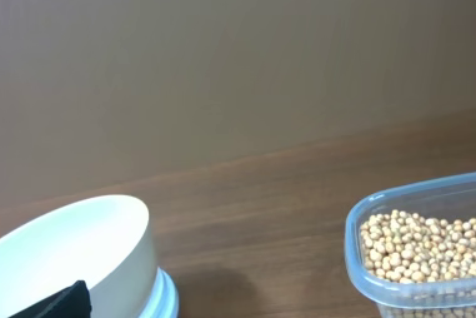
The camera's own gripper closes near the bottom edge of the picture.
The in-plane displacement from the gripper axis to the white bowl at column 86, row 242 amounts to 19.7 centimetres left and 16.5 centimetres down.
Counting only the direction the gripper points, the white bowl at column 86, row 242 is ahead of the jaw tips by 25.0 centimetres.
